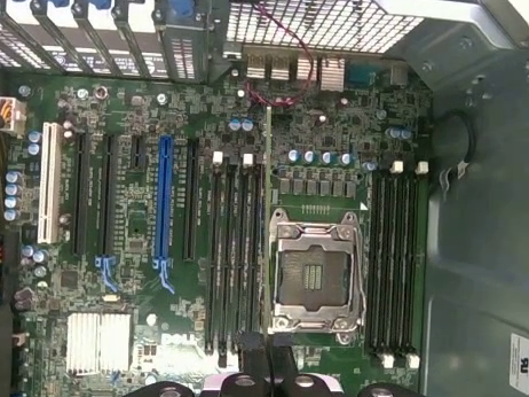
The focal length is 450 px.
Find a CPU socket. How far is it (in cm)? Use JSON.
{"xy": [317, 282], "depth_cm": 34.9}
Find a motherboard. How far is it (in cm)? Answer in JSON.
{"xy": [190, 217], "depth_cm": 34.2}
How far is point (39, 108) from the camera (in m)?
0.333
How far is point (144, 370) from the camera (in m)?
0.338
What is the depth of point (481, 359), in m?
0.287
